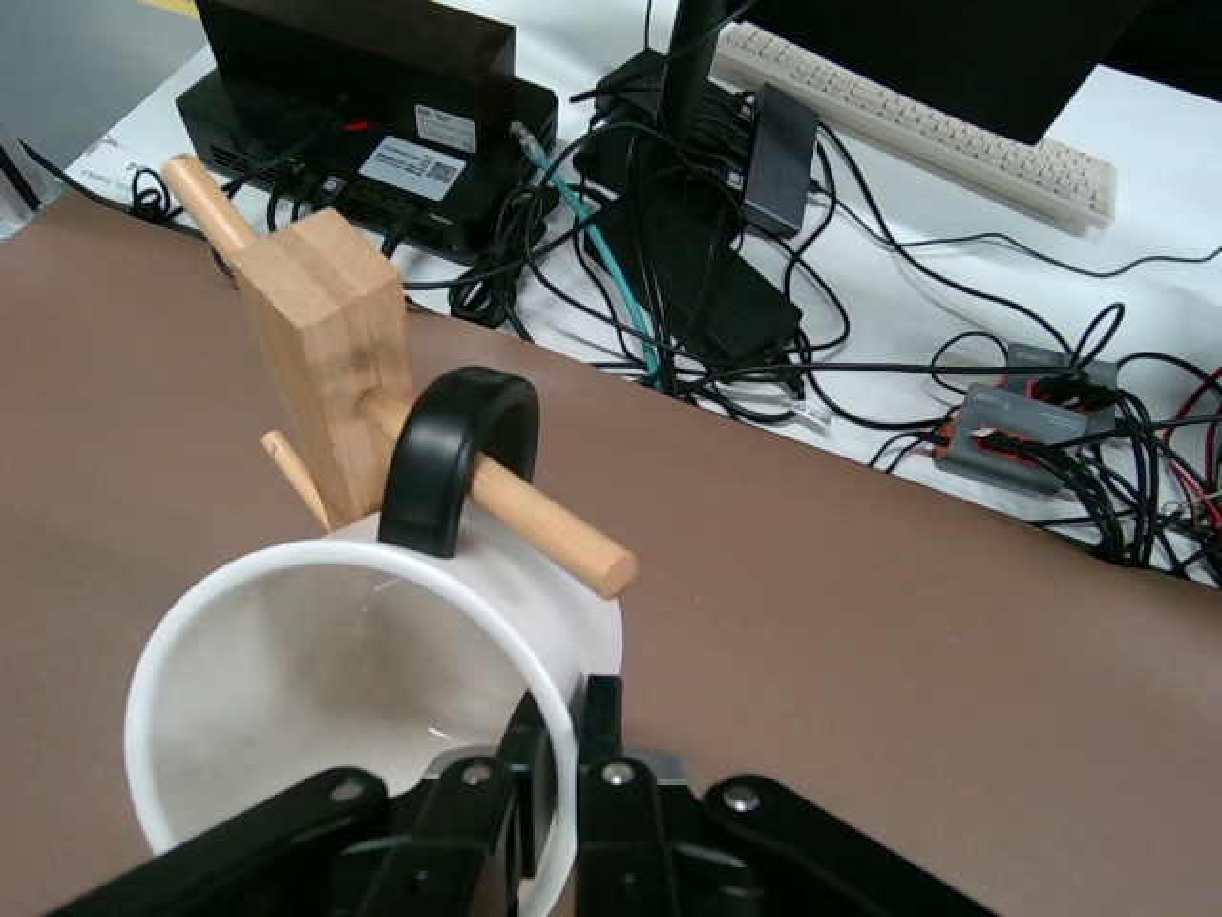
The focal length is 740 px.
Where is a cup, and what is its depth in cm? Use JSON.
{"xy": [346, 648], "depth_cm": 20.7}
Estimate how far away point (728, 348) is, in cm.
57.0
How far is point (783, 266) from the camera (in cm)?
65.9
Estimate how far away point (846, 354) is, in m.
0.620
